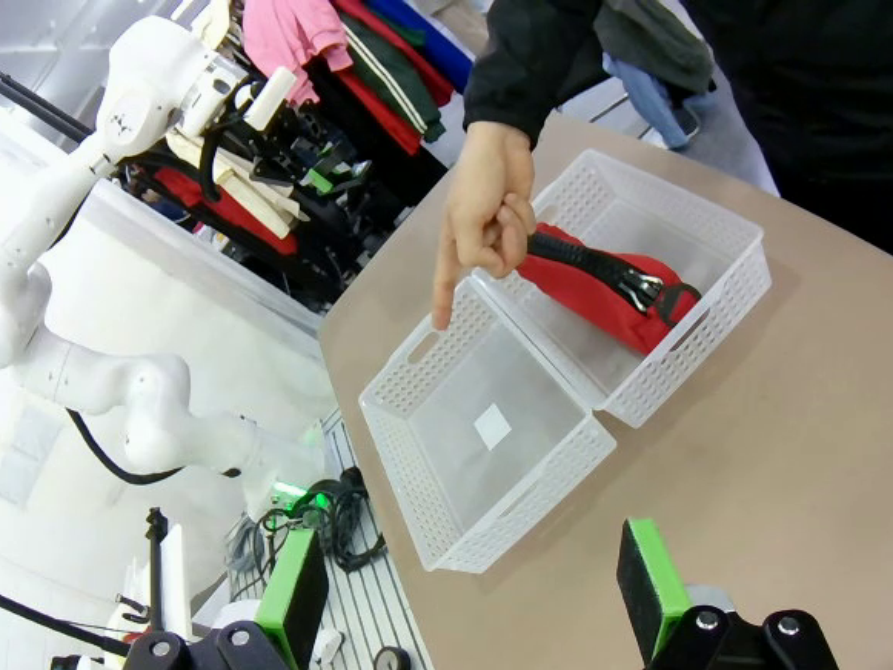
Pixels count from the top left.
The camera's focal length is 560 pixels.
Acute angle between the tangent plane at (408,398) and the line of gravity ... 12 deg
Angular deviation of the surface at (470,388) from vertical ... 89 deg
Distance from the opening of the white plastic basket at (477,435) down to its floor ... 71 millimetres
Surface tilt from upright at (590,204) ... 8 deg
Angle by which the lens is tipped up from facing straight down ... 56 deg
